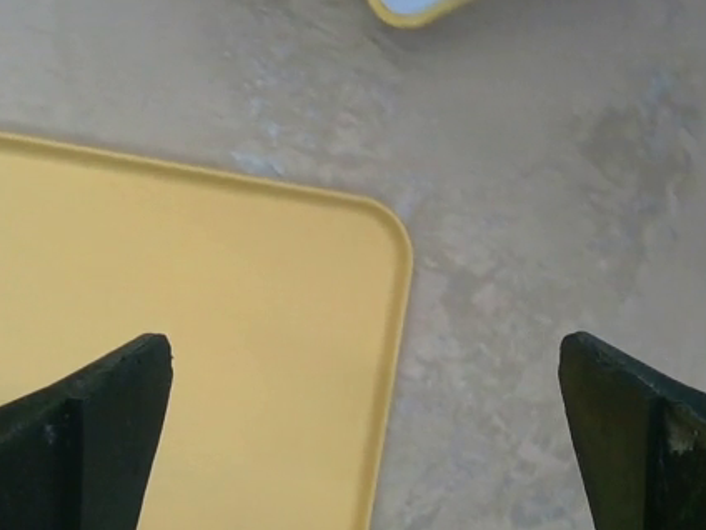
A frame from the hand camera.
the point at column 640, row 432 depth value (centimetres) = 10
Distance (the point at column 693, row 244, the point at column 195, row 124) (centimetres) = 32
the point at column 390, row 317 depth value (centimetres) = 36
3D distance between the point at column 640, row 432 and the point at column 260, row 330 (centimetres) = 26
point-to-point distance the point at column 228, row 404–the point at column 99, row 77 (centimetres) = 17
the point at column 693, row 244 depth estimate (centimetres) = 42
